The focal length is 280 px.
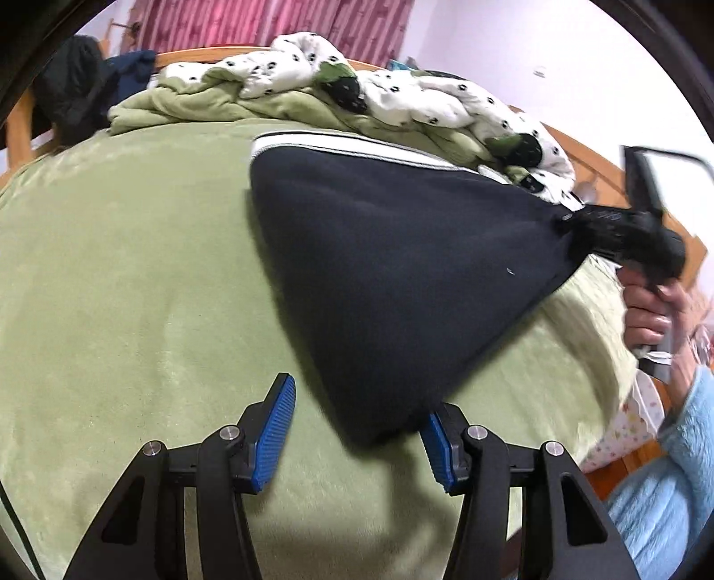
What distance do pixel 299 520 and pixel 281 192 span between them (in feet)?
0.680

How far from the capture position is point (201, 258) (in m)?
0.181

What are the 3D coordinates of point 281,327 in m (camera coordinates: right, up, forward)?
(-0.042, -0.010, 0.159)

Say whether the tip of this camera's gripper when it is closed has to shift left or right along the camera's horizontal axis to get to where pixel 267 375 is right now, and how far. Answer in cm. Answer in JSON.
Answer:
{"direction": "left", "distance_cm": 4.3}

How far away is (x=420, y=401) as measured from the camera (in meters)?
0.107

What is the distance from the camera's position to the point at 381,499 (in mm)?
105

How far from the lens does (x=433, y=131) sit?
638mm

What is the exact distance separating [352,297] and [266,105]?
2.375ft

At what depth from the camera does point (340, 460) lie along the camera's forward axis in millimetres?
115

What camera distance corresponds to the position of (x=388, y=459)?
0.394 feet

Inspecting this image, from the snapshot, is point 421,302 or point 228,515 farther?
point 421,302

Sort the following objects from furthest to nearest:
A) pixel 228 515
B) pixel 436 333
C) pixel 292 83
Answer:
pixel 292 83 → pixel 436 333 → pixel 228 515

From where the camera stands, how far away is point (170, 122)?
490 mm

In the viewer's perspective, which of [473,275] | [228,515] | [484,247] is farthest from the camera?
[484,247]

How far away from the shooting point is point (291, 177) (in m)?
0.199

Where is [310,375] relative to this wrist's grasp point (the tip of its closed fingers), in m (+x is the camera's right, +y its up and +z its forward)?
(-0.022, 0.000, 0.012)

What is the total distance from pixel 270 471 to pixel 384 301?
9.2cm

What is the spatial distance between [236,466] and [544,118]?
1.785 metres

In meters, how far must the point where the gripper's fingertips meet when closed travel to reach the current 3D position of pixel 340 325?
0.028

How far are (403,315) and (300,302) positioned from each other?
0.200 ft

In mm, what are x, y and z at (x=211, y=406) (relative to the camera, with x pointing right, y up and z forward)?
(-68, -46, 114)

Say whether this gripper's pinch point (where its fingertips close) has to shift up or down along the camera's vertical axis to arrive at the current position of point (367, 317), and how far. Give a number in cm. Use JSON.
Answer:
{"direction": "up", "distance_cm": 3.1}

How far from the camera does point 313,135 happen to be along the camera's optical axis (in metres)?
0.254

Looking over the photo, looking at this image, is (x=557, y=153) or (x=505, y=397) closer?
(x=505, y=397)

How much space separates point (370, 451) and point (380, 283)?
0.085m

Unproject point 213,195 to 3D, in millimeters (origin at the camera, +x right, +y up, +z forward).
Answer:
(-149, 123, 251)

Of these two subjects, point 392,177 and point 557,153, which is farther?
point 557,153
